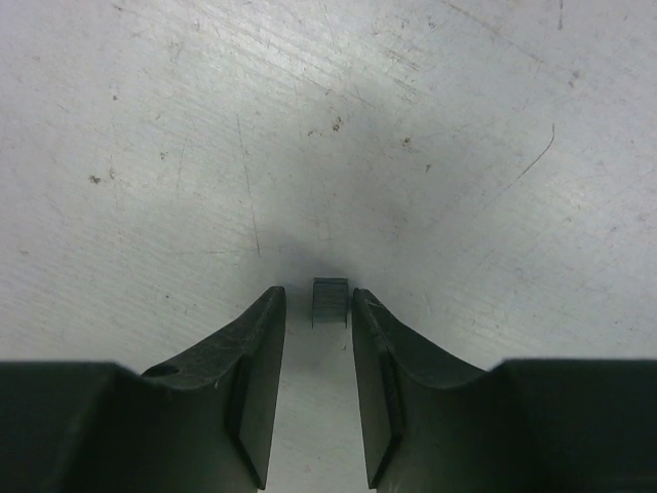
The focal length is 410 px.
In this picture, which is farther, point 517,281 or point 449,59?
point 517,281

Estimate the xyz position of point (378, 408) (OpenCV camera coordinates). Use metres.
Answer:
(0.010, 0.031, 0.075)

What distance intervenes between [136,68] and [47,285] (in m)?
0.086

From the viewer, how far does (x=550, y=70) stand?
0.128 m

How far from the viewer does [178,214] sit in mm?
142

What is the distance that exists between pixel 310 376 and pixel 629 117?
0.146 meters

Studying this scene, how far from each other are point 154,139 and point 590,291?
16.6 cm

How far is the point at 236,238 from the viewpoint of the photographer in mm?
144

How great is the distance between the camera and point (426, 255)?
14.6 cm

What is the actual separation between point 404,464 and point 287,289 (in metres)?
0.090

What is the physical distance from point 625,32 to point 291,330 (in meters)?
0.149

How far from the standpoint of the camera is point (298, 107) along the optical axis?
0.132 metres

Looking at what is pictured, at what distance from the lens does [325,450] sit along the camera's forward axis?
17.1cm

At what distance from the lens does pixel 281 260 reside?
0.147 m

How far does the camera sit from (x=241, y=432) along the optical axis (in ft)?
0.228

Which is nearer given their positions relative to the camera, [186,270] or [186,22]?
[186,22]

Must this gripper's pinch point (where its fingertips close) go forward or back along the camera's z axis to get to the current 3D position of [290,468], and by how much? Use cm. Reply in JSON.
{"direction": "forward", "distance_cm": 2.5}

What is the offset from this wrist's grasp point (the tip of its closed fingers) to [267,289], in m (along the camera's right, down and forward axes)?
(-0.019, -0.002, 0.001)

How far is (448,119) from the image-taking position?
5.23 inches

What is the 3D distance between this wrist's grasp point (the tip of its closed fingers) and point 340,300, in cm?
0.8

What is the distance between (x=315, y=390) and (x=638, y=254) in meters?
0.132

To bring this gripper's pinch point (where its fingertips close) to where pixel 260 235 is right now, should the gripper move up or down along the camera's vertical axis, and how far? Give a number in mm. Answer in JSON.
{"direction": "up", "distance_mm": 22}

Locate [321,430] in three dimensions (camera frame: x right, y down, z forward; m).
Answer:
(-0.002, 0.078, 0.169)

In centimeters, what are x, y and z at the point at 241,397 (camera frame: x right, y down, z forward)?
(-1.4, 2.5, 6.6)
